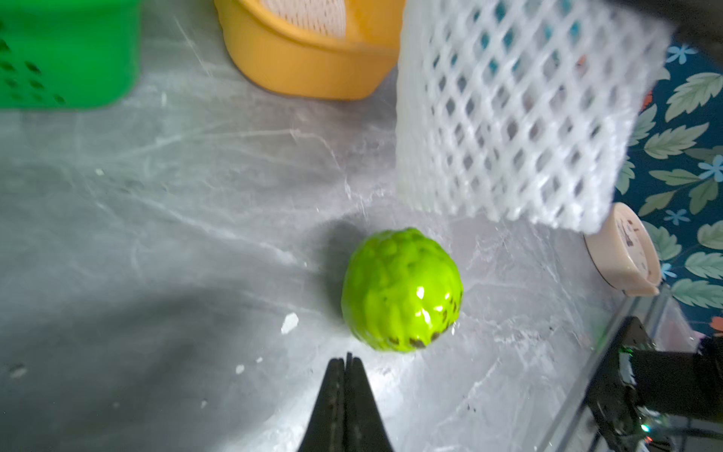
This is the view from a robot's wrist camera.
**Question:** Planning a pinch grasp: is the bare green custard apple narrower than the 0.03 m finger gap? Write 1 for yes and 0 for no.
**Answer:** 0

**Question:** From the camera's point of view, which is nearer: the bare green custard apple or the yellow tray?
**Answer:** Closer: the bare green custard apple

